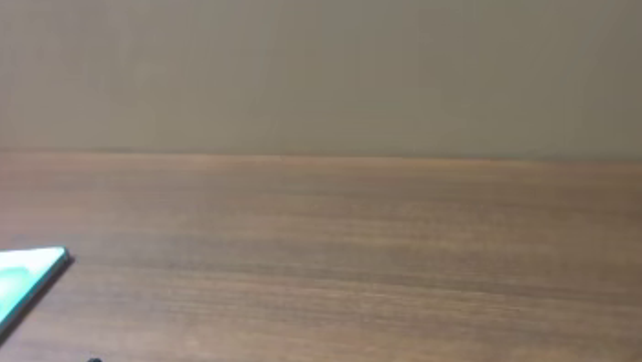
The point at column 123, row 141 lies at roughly 75.6 centimeters from the camera.
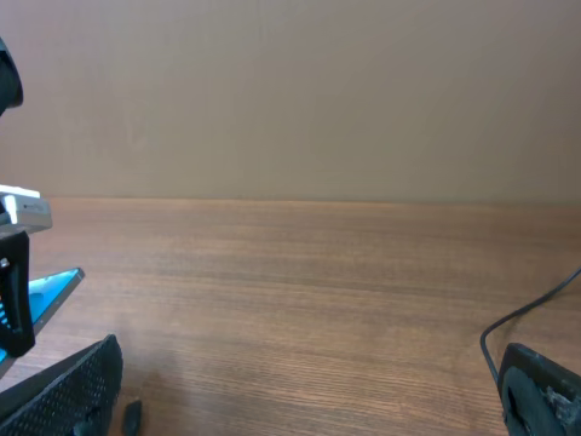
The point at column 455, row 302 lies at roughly 37.9 centimeters from the camera.
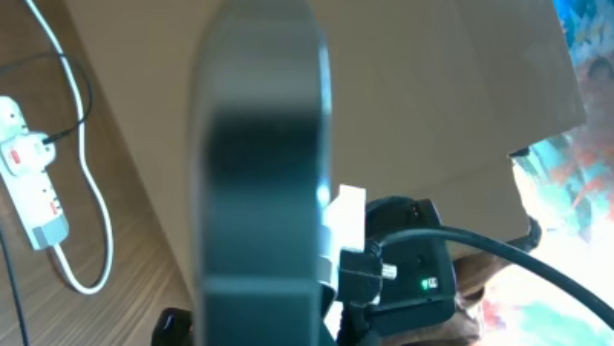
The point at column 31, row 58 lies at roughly 71.5 centimeters from the camera.
